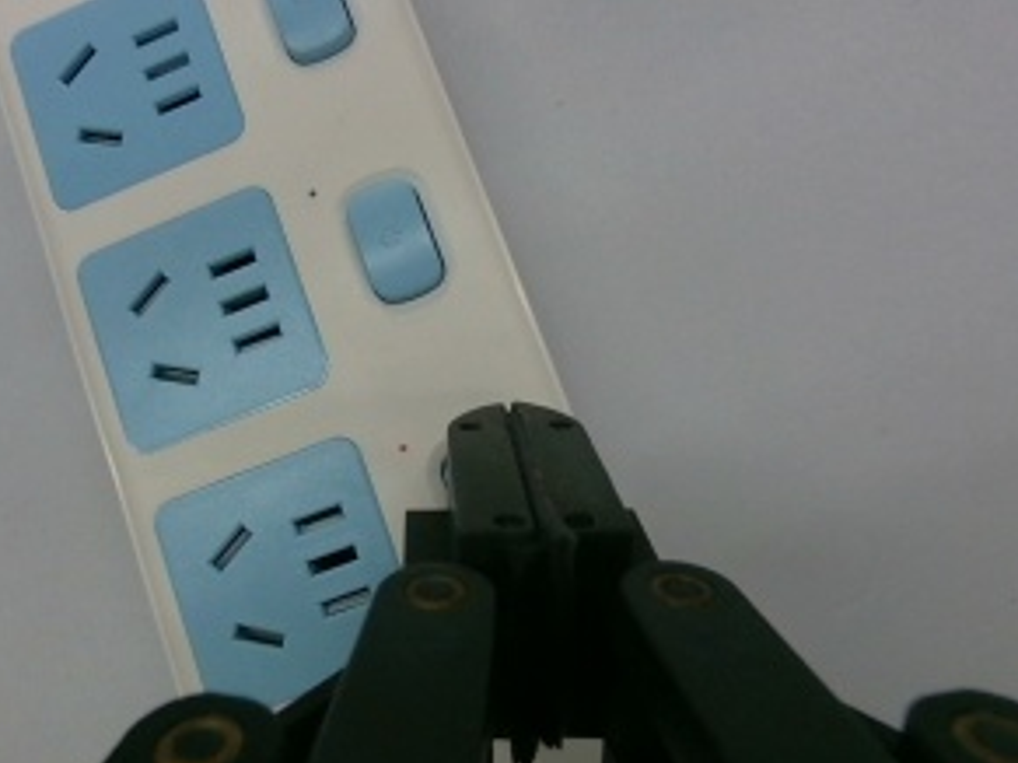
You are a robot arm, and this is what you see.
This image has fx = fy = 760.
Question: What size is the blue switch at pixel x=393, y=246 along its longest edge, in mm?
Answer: 19 mm

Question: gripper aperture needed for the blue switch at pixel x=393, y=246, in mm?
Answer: 12 mm

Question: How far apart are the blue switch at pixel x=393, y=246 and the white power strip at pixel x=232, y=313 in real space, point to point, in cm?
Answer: 2.8 cm

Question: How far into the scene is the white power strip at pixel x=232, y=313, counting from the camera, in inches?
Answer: 4.7 in

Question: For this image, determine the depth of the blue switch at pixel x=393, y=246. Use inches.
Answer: 4.5 in

